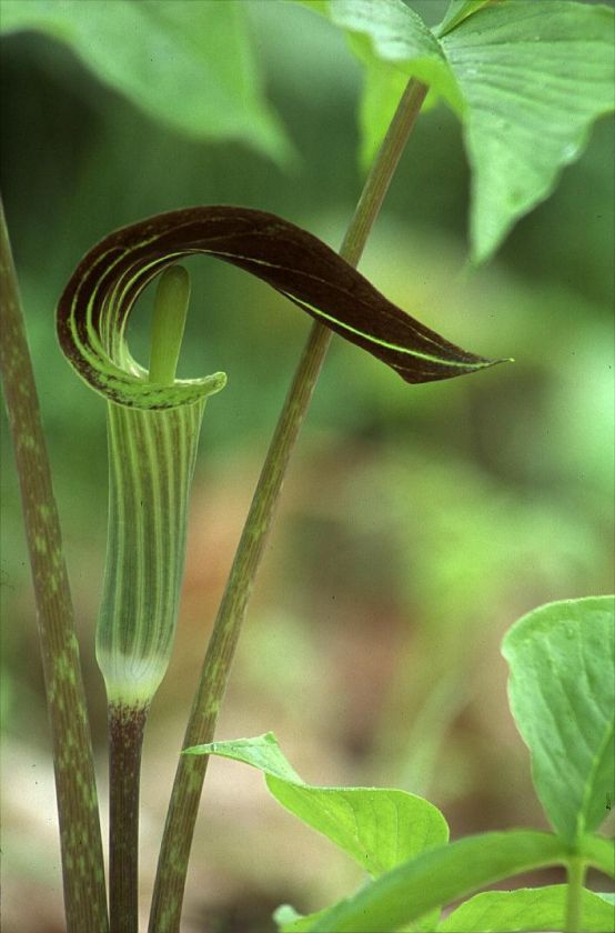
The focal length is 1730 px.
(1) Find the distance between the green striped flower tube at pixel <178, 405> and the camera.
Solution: 0.345 m
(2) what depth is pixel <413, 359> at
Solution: 0.325 m
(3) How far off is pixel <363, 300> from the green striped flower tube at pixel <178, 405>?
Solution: 0.050 m
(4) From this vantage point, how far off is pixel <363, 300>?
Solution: 0.315 m
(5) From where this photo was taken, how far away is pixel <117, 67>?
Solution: 0.289 m
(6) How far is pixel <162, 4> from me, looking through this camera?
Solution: 0.295 m
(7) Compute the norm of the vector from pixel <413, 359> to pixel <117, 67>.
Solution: 0.078 m
